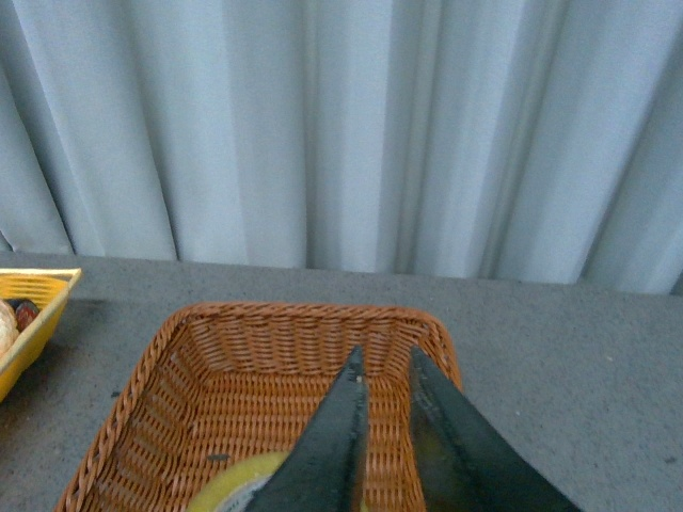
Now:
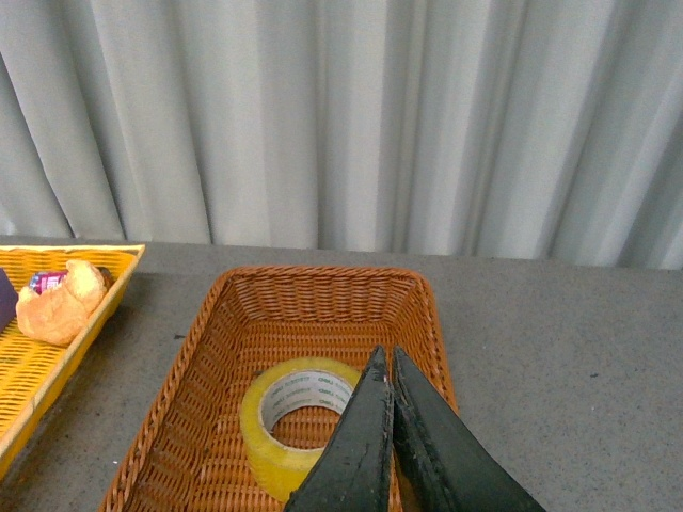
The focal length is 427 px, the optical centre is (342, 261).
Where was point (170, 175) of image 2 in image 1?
[120, 178]
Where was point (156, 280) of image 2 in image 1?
[101, 309]
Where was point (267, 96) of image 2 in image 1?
[238, 79]
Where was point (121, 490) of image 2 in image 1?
out of view
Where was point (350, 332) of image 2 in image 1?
hidden
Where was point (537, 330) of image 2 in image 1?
[585, 386]
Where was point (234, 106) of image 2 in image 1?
[197, 91]
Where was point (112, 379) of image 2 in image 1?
[15, 461]
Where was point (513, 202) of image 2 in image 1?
[547, 215]
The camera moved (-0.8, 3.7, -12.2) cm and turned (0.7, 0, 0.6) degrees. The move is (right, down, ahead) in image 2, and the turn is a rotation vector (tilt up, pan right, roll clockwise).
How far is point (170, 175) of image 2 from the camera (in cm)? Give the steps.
Match in image 1: (120, 178)
Lens distortion: small
Without the rotation = (120, 178) rotated by (-0.7, 0, -0.6) degrees = (120, 186)
Shift in x = 120 - 170 = -50 px
Pixels from centre = 120 - 342 = -222 px
Depth = (focal length × move right - pixels from centre × move ahead) / shift = (427 × (-0.8) - (-222) × (-12.2)) / (-50) = (-341.6 - 2708.4) / (-50) = -3050 / (-50) = 61.0 cm
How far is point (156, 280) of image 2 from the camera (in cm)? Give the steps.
Match in image 1: (101, 309)
Lens distortion: small
Without the rotation = (101, 309) rotated by (-0.7, 0, -0.6) degrees = (101, 317)
Shift in x = 101 - 156 = -55 px
Pixels from centre = 101 - 342 = -241 px
Depth = (focal length × move right - pixels from centre × move ahead) / shift = (427 × (-0.8) - (-241) × (-12.2)) / (-55) = (-341.6 - 2940.2) / (-55) = -3281.8 / (-55) = 59.7 cm
